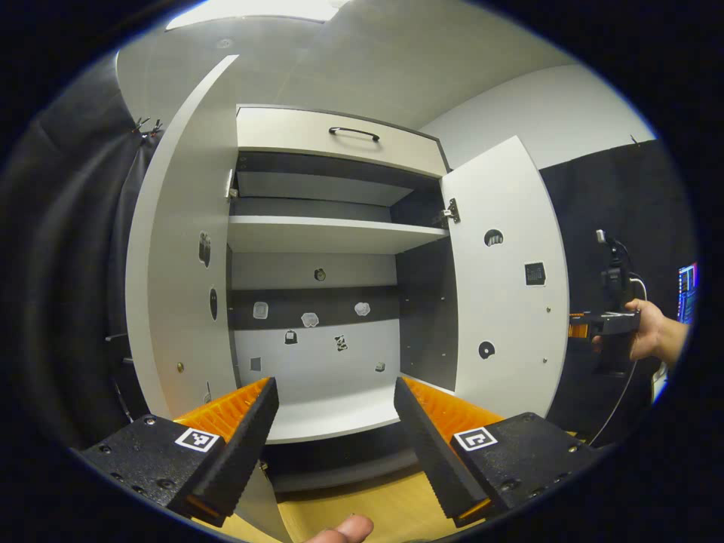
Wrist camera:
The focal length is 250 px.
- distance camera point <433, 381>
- 21.7in
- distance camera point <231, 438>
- 2.5in
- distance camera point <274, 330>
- 21.8in
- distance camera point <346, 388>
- 23.8in
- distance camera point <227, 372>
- 9.6in
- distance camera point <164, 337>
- 3.6in
